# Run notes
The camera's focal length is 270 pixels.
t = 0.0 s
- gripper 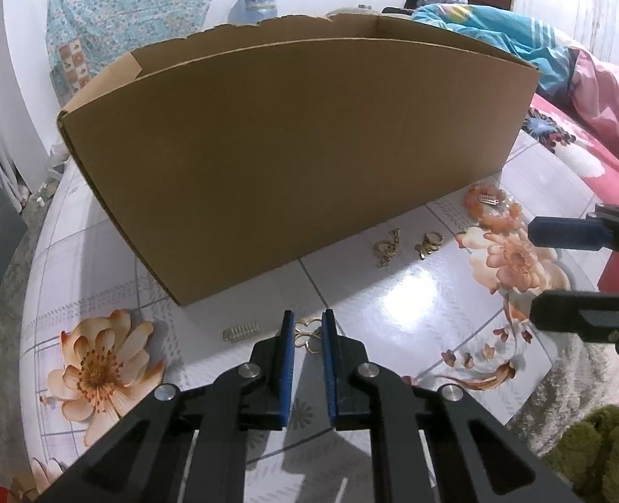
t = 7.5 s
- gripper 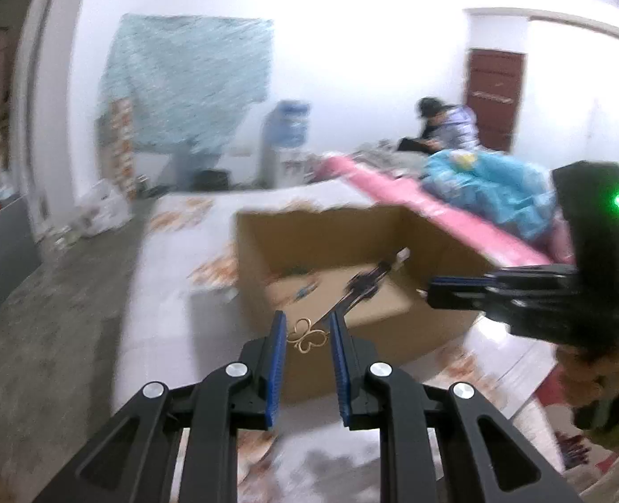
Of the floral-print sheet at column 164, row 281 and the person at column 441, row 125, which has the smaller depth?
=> Looks like the floral-print sheet.
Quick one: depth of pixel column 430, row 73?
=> Around 2246mm.
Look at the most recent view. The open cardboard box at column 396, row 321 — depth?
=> Close to 223mm.
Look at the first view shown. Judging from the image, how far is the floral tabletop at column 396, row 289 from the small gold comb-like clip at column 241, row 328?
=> 84mm
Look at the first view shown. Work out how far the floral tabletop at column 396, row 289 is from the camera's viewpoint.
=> Somewhere near 143mm.
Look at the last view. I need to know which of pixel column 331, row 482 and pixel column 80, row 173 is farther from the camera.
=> Pixel column 80, row 173 is the more distant one.
